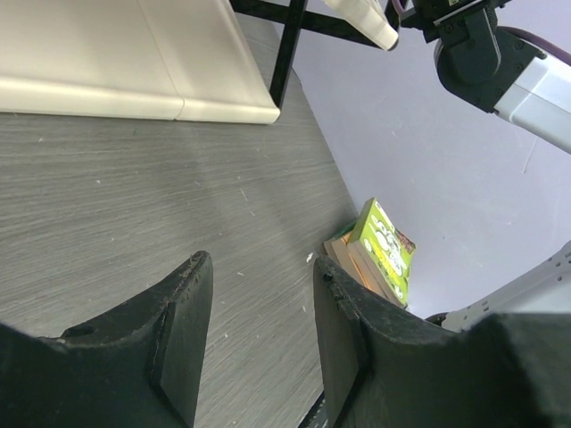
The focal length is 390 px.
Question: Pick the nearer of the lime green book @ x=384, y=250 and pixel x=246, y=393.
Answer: pixel x=246, y=393

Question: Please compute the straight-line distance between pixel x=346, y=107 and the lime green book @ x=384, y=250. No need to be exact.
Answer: 33 cm

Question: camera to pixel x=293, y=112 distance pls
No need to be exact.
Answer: 75 cm

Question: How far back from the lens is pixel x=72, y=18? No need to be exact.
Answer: 34 cm

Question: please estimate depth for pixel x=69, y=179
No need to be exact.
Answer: 30 cm

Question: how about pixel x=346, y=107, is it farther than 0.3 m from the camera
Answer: yes

